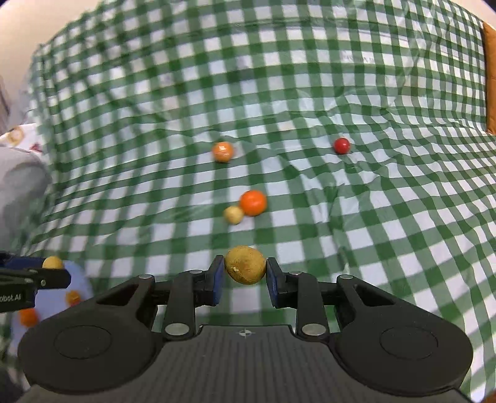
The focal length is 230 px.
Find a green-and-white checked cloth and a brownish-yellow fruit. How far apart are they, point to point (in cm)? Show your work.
Green-and-white checked cloth: pixel (136, 87), depth ≈ 44.5 cm
Brownish-yellow fruit: pixel (245, 263), depth ≈ 13.5 cm
Difference across the image ≈ 40.8 cm
Depth difference = 44.5 − 13.5 = 31.0 cm
Straight-line distance = √(difference across the image² + depth difference²) = √(40.8² + 31.0²) = 51.2 cm
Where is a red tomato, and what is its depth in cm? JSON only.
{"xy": [341, 144], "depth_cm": 39.5}
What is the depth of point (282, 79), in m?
0.453
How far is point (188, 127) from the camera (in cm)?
48.4
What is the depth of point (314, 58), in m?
0.423
